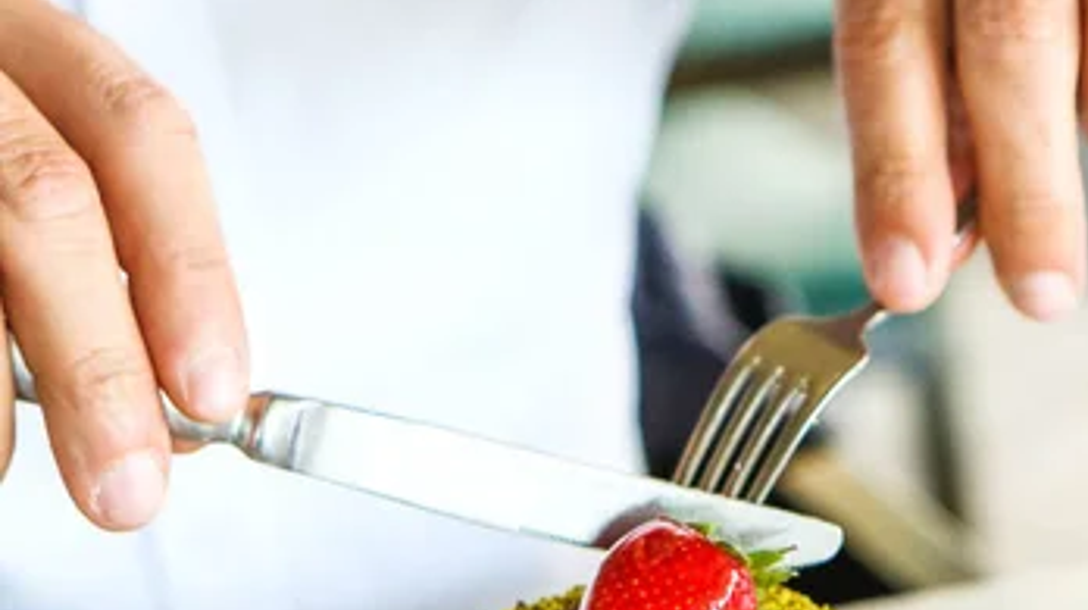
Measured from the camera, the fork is 63.5 centimeters away.
